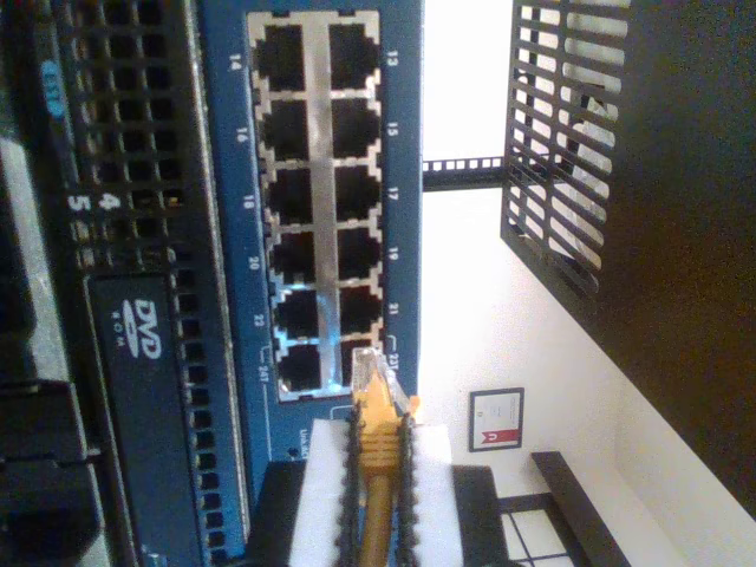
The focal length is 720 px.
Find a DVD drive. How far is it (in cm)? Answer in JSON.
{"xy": [149, 391], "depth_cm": 15.5}
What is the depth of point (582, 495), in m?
4.80
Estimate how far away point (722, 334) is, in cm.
31.6
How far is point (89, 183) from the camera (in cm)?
13.6
